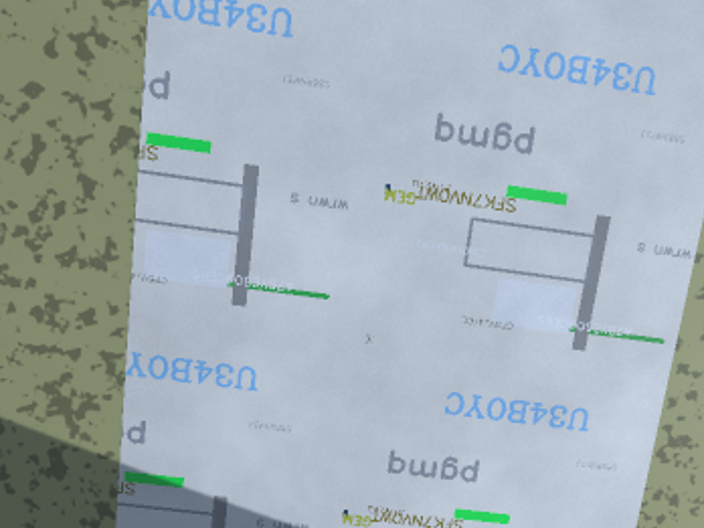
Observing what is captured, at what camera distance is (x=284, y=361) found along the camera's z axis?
35.8cm

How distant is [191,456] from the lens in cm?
36.7

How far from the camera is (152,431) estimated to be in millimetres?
366

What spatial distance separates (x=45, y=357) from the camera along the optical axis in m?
0.363

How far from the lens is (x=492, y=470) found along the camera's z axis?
36.2cm

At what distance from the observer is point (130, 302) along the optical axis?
357 millimetres
